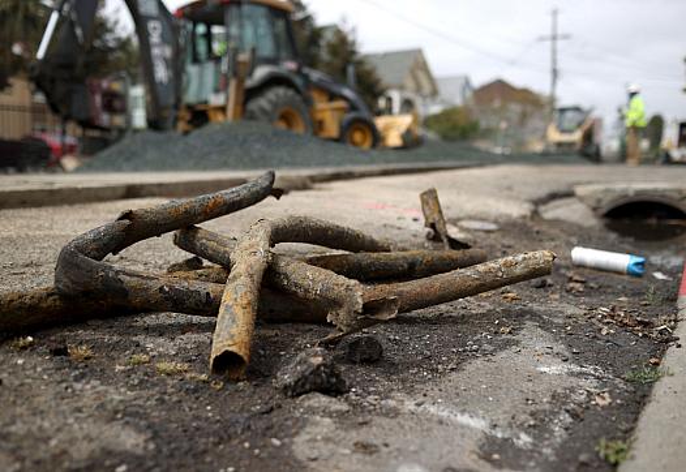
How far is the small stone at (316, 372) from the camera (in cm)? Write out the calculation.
Edge pixels: (275, 381), (347, 382)
True size: about 22.5 cm
Size in the image = sqrt((347 - 275)^2 + (382 - 381)^2) = 72 px
Focal length: about 610 px
Distance from the camera = focal length * true size / size in the image = 610 * 22.5 / 72 = 190.6 cm
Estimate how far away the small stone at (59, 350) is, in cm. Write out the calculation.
Edge pixels: (49, 349), (69, 349)
True size: about 6.7 cm
Size in the image = 69 - 49 = 20 px
Distance from the camera = focal length * true size / size in the image = 610 * 6.7 / 20 = 204.3 cm
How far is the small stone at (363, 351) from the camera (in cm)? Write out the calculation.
Edge pixels: (345, 349), (383, 349)
True size: about 13.8 cm
Size in the image = 383 - 345 = 38 px
Distance from the camera = focal length * true size / size in the image = 610 * 13.8 / 38 = 221.5 cm
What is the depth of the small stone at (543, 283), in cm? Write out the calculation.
Edge pixels: (530, 285), (552, 280)
True size: about 13.4 cm
Size in the image = sqrt((552 - 530)^2 + (285 - 280)^2) = 23 px
Distance from the camera = focal length * true size / size in the image = 610 * 13.4 / 23 = 355.4 cm
